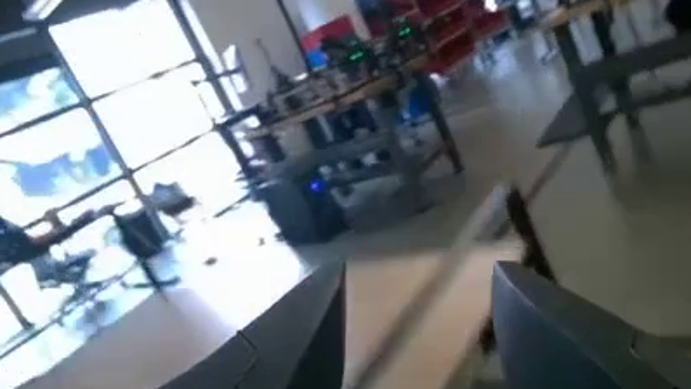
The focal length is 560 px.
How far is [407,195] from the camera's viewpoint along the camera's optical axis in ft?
12.17

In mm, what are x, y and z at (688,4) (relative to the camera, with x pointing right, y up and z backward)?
(1537, 853, -2424)

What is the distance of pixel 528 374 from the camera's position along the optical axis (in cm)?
8.6

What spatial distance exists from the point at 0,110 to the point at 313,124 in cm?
241.8

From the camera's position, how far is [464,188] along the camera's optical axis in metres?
3.40

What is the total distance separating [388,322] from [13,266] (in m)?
4.47

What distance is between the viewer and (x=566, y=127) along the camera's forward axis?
3547mm

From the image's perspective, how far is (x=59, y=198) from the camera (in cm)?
440.9

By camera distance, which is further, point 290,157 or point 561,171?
point 290,157

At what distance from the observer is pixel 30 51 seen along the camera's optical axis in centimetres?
449.0

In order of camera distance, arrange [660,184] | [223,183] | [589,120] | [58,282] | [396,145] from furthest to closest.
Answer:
1. [223,183]
2. [58,282]
3. [396,145]
4. [589,120]
5. [660,184]

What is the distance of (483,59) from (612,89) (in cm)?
243.4

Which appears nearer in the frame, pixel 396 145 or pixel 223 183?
pixel 396 145

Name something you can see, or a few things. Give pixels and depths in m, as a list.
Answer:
- shelf [417, 303]: 0.269 m

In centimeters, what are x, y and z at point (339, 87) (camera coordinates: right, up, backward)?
(-3.5, 69.2, -367.9)

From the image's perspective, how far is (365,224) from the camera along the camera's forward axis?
354.7 centimetres

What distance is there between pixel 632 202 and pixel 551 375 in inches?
102.67

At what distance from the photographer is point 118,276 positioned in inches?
170.42
